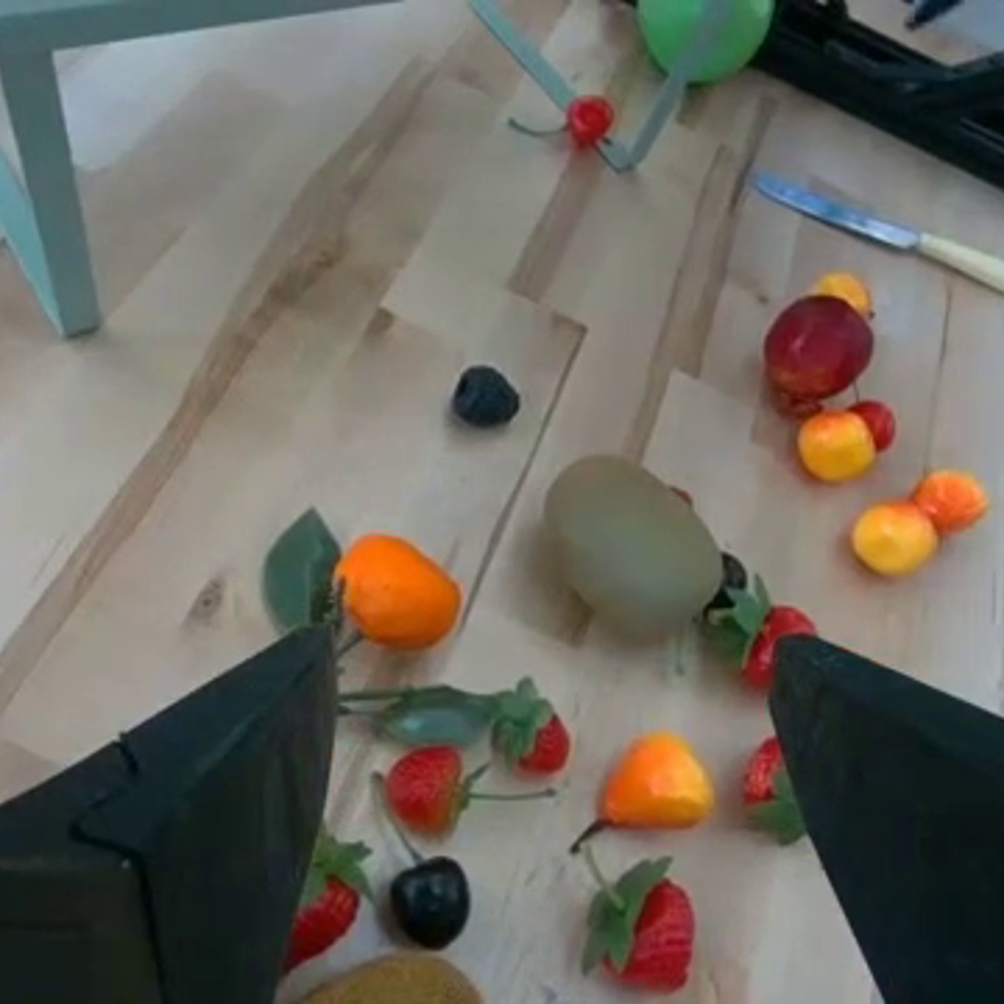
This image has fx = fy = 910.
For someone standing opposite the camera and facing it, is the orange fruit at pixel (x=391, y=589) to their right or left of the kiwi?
right
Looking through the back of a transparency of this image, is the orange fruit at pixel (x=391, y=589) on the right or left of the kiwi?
right
